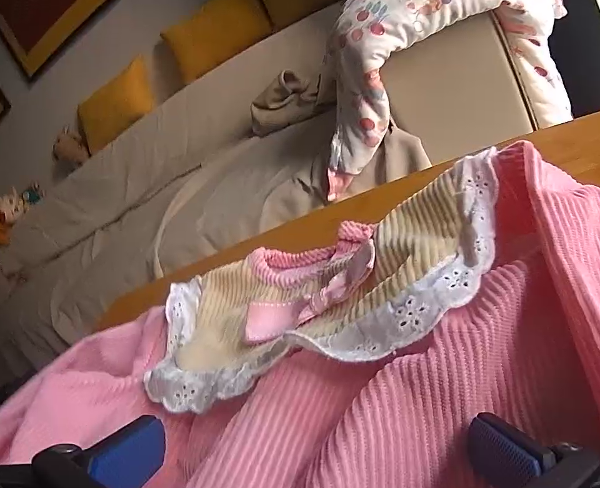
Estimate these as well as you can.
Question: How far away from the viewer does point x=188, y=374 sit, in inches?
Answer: About 9 in.

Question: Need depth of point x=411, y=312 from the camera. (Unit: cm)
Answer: About 17 cm.

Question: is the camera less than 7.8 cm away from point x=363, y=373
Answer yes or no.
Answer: No.

